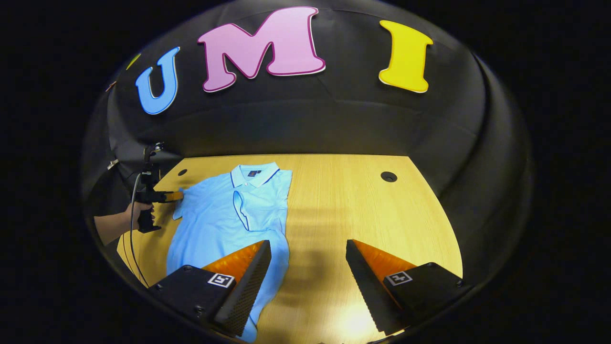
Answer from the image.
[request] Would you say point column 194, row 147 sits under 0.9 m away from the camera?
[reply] yes
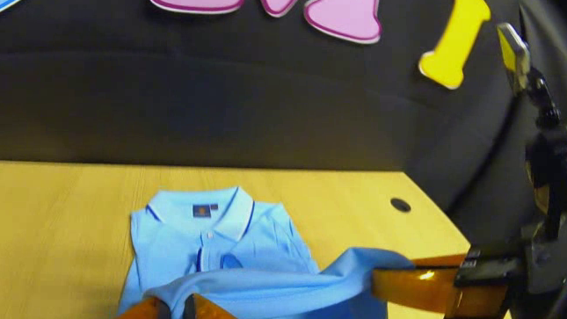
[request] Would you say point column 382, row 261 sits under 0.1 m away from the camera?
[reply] no
